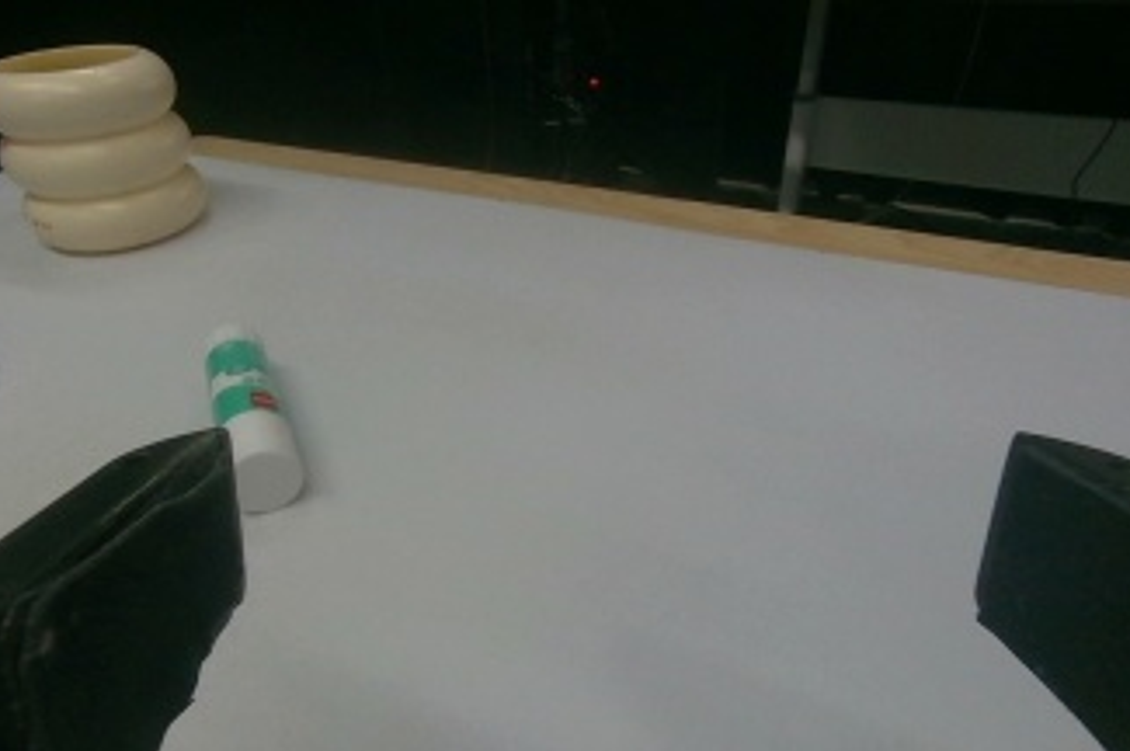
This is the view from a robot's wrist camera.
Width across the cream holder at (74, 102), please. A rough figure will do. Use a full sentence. The true width of the cream holder at (74, 102) is 94 mm.
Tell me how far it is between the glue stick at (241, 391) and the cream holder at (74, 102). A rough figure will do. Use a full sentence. The direct distance between the glue stick at (241, 391) and the cream holder at (74, 102) works out to 236 mm.
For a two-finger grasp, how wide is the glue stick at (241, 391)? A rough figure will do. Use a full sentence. A gripper closing on the glue stick at (241, 391) needs an opening of about 20 mm.
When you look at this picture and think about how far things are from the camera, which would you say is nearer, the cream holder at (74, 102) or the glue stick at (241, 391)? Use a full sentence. Weighing the cream holder at (74, 102) against the glue stick at (241, 391) for camera distance, the nearer is the glue stick.
